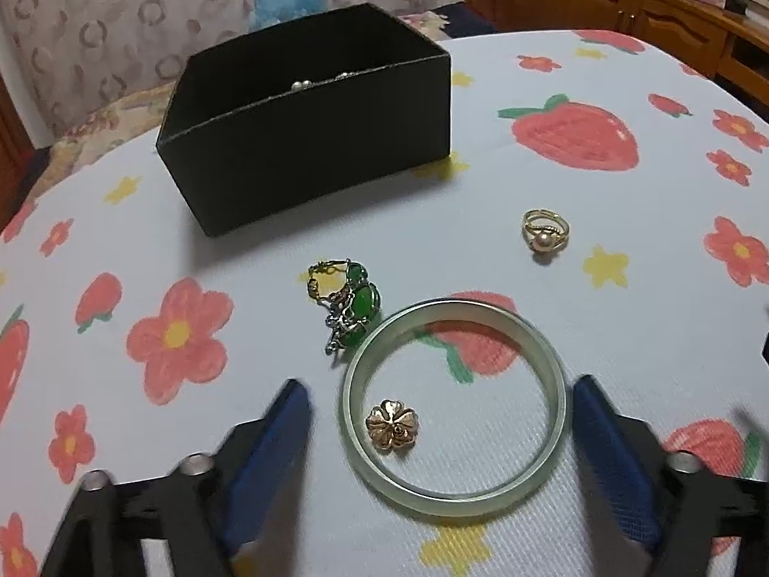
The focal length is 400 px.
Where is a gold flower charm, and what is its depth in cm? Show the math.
Pixel: (391, 425)
Endpoints: (366, 432), (418, 419)
Span in pixels = sqrt((418 - 366)**2 + (432 - 419)**2) = 54 px
Real span ~ 1.6 cm
Depth = focal length * real span / span in pixels = 400 * 1.6 / 54 = 11.9 cm
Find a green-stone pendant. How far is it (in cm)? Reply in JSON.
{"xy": [351, 305], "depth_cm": 13.6}
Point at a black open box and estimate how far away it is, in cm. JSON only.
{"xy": [312, 123], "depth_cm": 14.7}
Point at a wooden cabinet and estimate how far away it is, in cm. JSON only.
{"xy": [668, 13], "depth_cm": 92.3}
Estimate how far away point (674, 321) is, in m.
0.136
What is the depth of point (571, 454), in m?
0.109
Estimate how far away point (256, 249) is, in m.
0.161
